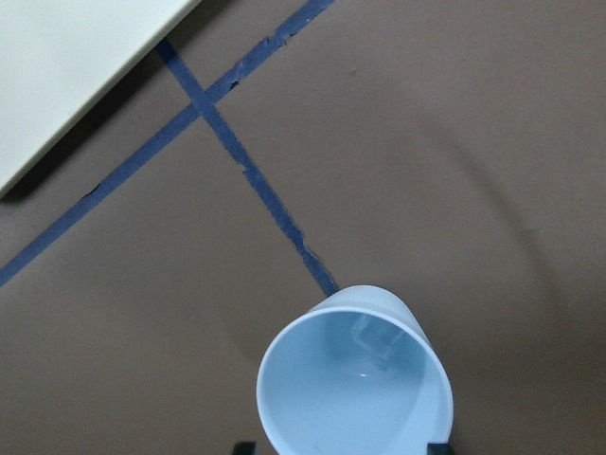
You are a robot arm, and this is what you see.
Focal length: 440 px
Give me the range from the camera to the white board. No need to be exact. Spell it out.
twenty-seven centimetres
